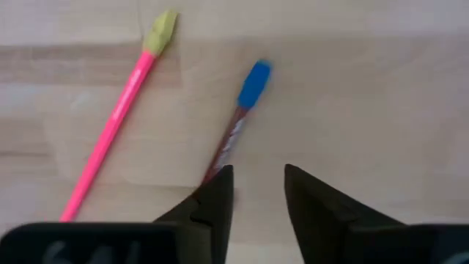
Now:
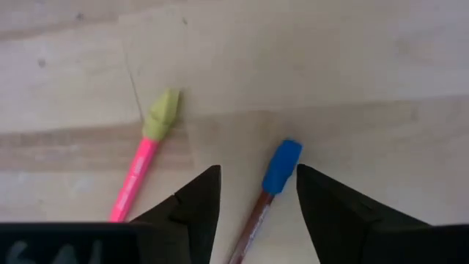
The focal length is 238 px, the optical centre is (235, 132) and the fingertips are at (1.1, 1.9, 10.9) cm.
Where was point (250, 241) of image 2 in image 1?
[226, 153]
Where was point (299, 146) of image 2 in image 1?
[268, 68]
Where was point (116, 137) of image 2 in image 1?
[118, 55]
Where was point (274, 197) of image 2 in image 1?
[247, 112]
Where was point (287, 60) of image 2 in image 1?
out of view
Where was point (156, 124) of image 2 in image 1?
[155, 36]
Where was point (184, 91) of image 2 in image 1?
[180, 15]
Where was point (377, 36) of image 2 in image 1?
out of view
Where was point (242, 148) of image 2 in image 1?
[223, 69]
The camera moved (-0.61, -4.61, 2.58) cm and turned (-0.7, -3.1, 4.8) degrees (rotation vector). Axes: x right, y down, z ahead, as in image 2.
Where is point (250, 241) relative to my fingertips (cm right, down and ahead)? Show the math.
In image 1: (226, 153)
Lens distortion: small
Corrected for the turn = (226, 153) rotated by (0.7, 3.1, -4.8) degrees = (241, 150)
Shift in y = 150 - 241 = -91 px
Pixels from centre = 150 - 132 = 18 px
Depth = (focal length * move down - pixels from centre * move ahead) / shift = (238 * (-4.61) - 18 * 2.58) / (-91) = (-1097.18 - 46.44) / (-91) = -1143.62 / (-91) = 12.6 cm
Right of the camera = (x - centre x) * depth / focal length = (250 - 235) * 12.6 / 238 = 0.8 cm
Down from the camera = (y - centre y) * depth / focal length = (241 - 132) * 12.6 / 238 = 5.8 cm
Offset = (right, down, depth) - fingertips = (0.8, 5.8, 12.6) - (1.1, 1.9, 10.9) = (-0.3, 3.9, 1.7) cm
If I closed now, would that point be between the fingertips? no
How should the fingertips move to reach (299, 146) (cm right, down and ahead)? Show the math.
In image 1: (268, 68)
Lens distortion: small
Corrected for the turn = (268, 68) rotated by (0.7, 3.1, -4.8) degrees = (276, 61)
Shift in y = 61 - 146 = -85 px
Pixels from centre = 61 - 132 = -71 px
Depth = (focal length * move down - pixels from centre * move ahead) / shift = (238 * (-4.61) - (-71) * 2.58) / (-85) = (-1097.18 - (-183.18)) / (-85) = -914 / (-85) = 10.8 cm
Right of the camera = (x - centre x) * depth / focal length = (299 - 235) * 10.8 / 238 = 2.9 cm
Down from the camera = (y - centre y) * depth / focal length = (146 - 132) * 10.8 / 238 = 0.6 cm
Offset = (right, down, depth) - fingertips = (2.9, 0.6, 10.8) - (1.1, 1.9, 10.9) = (1.8, -1.3, -0.1) cm
If I closed now, would that point be between the fingertips? maybe
